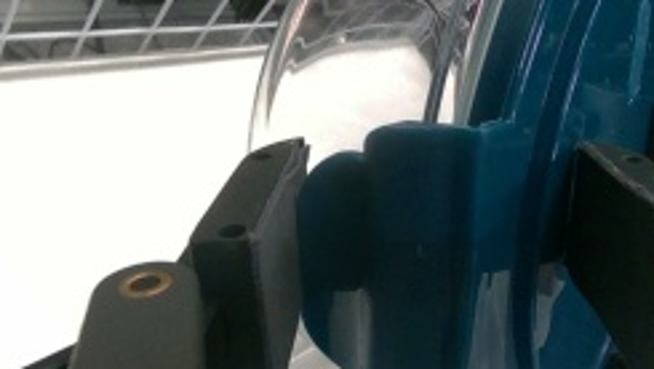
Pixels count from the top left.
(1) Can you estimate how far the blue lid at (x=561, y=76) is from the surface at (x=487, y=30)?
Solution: 1.7 centimeters.
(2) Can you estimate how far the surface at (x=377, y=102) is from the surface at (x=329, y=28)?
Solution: 3.0 centimeters.
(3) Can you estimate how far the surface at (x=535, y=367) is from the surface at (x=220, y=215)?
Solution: 7.6 centimeters.
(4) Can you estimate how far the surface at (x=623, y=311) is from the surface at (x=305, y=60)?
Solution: 8.9 centimeters.
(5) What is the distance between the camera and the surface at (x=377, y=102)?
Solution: 11.3 centimeters.
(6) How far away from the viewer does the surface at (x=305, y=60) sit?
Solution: 13.9 centimeters.
